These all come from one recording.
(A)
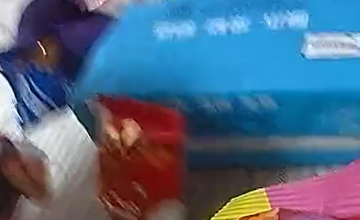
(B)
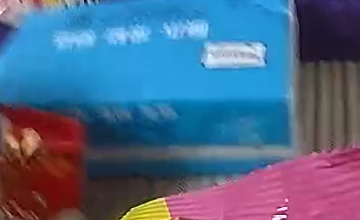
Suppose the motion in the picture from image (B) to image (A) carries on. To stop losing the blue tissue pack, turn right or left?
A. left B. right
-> B
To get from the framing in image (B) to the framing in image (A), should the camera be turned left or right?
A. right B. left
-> B
